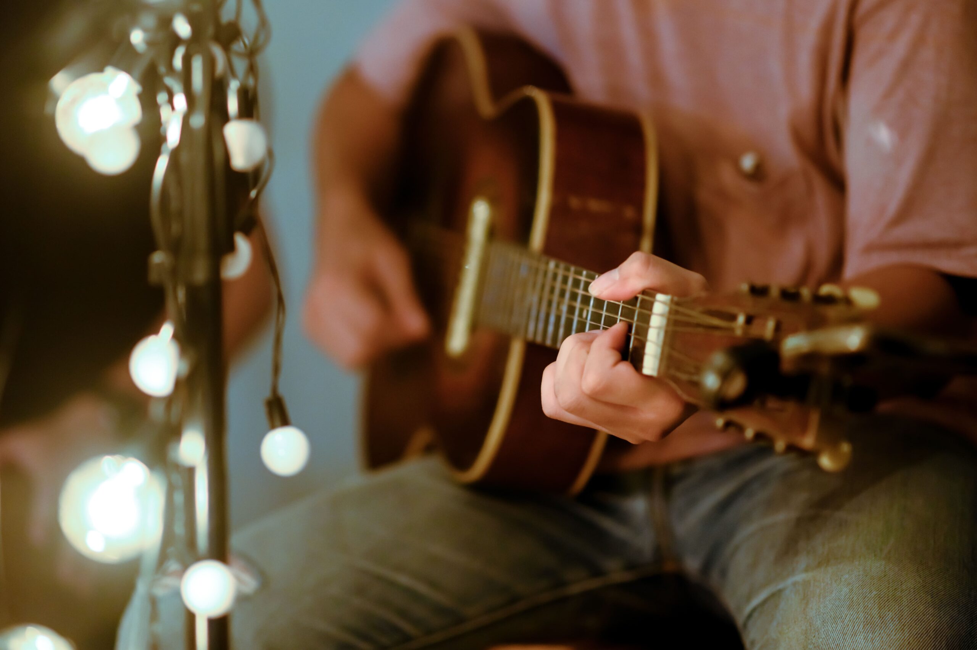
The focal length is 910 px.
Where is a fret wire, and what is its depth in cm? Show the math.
Location: (556, 302)
Edge pixels: (549, 344), (559, 263)
Span in pixels = √((559 − 549)² + (344 − 263)²) = 82 px
True span ≈ 4.8 cm
Distance from the camera = focal length × true span / span in pixels = 910 × 4.8 / 82 = 53.3 cm
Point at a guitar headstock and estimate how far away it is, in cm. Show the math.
Location: (754, 357)
Edge pixels: (653, 314), (850, 445)
Span in pixels = √((850 − 653)² + (445 − 314)²) = 237 px
True span ≈ 10.5 cm
Distance from the camera = focal length × true span / span in pixels = 910 × 10.5 / 237 = 40.3 cm
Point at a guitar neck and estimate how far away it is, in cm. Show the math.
Location: (565, 304)
Edge pixels: (482, 279), (665, 335)
Span in pixels = √((665 − 482)² + (335 − 279)²) = 191 px
True span ≈ 11.3 cm
Distance from the camera = focal length × true span / span in pixels = 910 × 11.3 / 191 = 53.8 cm
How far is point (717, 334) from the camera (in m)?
0.427
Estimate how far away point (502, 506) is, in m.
0.704
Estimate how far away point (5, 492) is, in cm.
74.5
